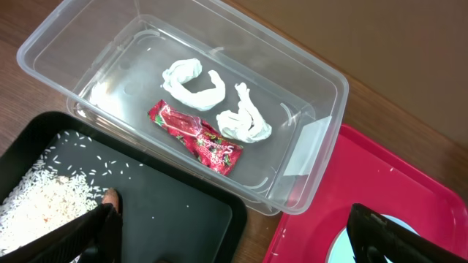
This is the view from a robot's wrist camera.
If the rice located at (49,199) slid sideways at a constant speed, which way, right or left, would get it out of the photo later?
right
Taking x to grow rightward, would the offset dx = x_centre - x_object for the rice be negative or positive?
positive
